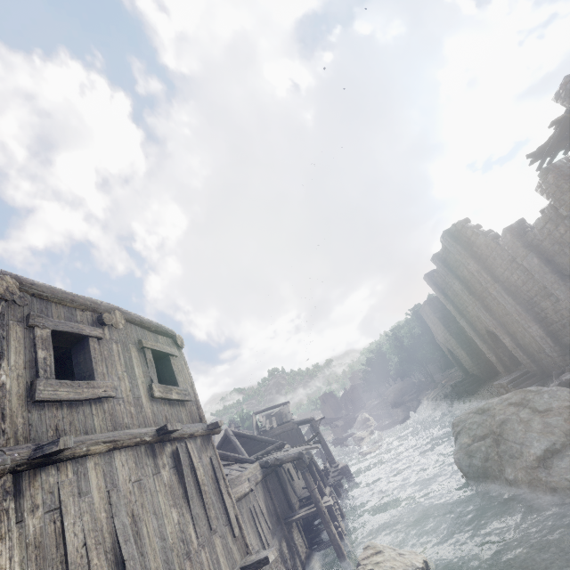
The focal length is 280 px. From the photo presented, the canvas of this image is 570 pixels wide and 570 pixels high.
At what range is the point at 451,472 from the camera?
18.2 meters

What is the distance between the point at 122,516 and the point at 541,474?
14253 millimetres

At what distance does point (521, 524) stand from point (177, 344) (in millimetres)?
14318

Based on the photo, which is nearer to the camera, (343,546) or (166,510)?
(166,510)

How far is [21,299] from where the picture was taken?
4547mm

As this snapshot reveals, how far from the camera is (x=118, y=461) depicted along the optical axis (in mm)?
4434

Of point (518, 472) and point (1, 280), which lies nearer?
point (1, 280)

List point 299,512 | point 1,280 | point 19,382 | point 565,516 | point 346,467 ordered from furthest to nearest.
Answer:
point 346,467
point 299,512
point 565,516
point 1,280
point 19,382

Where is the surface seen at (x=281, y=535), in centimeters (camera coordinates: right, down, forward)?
(-15, 1182, 1344)

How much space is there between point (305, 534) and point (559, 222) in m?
21.7

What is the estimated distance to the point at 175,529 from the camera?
470 cm

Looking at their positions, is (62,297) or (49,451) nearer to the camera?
(49,451)

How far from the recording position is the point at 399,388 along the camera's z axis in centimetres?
5903

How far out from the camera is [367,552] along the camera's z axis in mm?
10094

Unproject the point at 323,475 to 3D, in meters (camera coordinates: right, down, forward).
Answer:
(2.53, 12.40, 18.58)

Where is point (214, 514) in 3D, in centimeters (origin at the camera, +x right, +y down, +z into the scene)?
(-142, 459, 570)

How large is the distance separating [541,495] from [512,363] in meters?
18.9

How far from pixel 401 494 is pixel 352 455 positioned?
2380 cm

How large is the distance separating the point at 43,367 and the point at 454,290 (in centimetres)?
3176

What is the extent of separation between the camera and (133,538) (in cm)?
400

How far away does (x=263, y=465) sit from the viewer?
1542 centimetres

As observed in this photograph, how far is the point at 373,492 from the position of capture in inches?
859

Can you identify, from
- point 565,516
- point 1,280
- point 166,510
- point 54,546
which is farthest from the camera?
point 565,516
